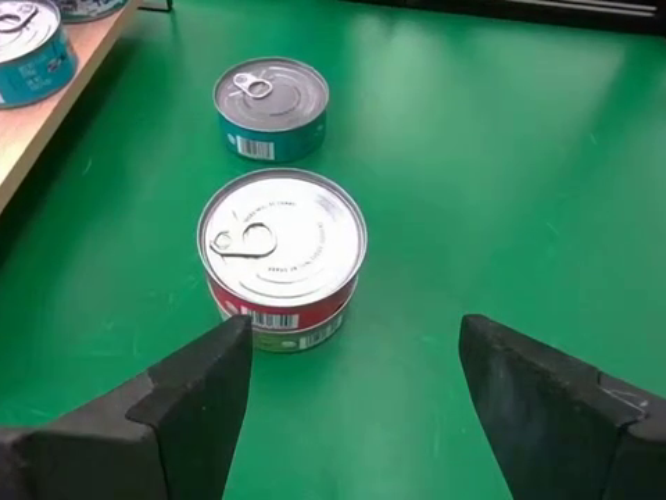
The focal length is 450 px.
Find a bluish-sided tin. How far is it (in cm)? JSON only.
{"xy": [272, 90], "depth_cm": 33.8}
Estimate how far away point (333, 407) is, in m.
0.244
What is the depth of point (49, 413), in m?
0.237
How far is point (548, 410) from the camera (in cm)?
7.2
